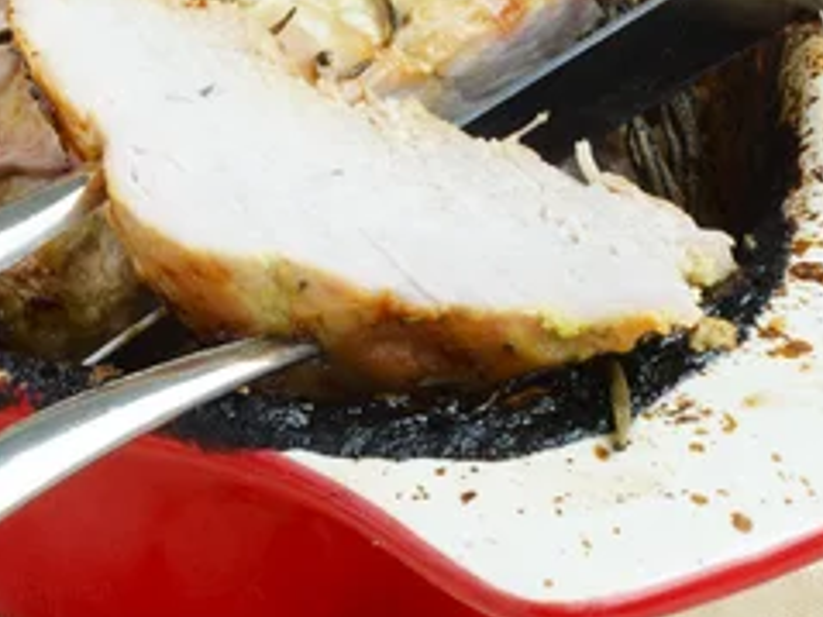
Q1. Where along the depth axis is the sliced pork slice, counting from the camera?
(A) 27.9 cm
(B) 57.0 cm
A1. (B)

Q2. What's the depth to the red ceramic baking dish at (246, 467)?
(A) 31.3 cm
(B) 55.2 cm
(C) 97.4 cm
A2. (B)

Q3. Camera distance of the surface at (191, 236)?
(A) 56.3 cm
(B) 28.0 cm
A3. (A)

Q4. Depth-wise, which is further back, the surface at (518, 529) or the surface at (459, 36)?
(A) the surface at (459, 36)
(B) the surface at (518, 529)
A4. (A)

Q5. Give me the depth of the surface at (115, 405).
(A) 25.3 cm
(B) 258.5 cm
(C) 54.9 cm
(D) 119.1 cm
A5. (C)

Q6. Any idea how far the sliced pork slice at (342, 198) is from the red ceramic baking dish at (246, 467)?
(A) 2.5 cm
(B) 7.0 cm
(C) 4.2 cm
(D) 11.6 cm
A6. (C)

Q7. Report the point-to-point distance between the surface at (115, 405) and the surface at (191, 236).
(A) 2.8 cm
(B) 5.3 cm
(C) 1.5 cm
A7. (A)

